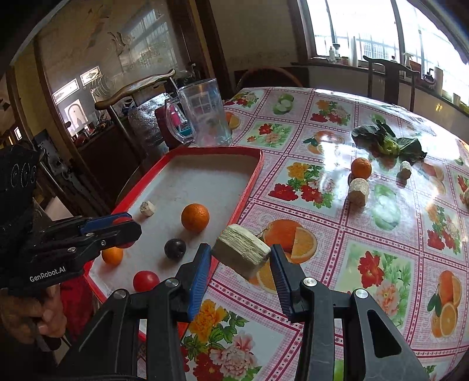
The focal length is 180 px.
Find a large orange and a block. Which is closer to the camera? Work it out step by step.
Large orange: pixel (280, 232), depth ≈ 20.4 cm
Block: pixel (238, 249), depth ≈ 10.8 cm
Compare the depths: 10.8 < 20.4
Closer: block
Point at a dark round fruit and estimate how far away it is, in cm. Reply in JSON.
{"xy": [175, 248], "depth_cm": 19.0}
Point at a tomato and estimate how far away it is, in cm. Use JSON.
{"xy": [145, 279], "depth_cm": 16.0}
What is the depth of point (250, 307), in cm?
15.0
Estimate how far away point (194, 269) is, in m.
0.089
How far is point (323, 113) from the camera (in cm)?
35.7
